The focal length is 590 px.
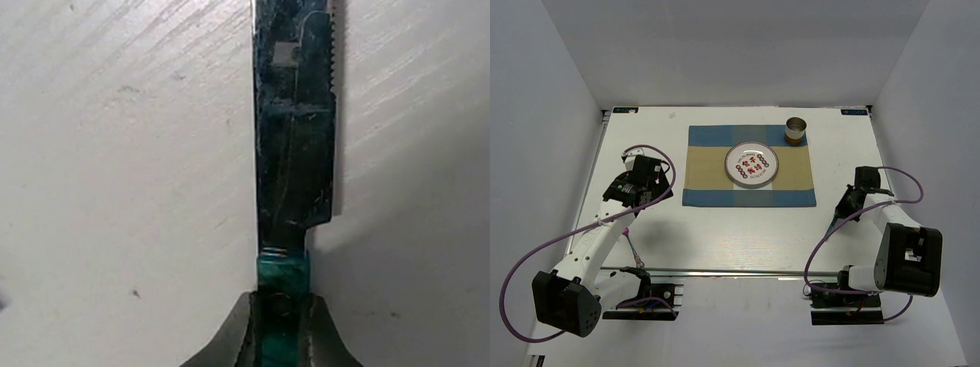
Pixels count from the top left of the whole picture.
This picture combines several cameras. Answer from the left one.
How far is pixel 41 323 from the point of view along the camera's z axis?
0.173 m

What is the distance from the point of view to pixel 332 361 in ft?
0.313

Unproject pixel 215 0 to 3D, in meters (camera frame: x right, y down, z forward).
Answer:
(-0.006, -0.037, 0.125)

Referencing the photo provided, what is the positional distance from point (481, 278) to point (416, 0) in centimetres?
6.2

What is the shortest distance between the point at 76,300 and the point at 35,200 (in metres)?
0.030

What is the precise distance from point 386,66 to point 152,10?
0.163ft

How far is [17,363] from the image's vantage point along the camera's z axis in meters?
0.182

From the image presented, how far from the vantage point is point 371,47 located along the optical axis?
0.118 metres

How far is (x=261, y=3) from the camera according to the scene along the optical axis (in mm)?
118

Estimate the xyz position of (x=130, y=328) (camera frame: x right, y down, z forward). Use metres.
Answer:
(-0.031, 0.040, 0.164)

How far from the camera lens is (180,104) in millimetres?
135

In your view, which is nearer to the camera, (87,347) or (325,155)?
(325,155)

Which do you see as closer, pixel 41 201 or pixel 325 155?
pixel 325 155

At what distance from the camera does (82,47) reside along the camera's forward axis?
137mm

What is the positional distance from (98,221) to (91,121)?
26 millimetres

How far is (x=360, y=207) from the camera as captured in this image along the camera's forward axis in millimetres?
131
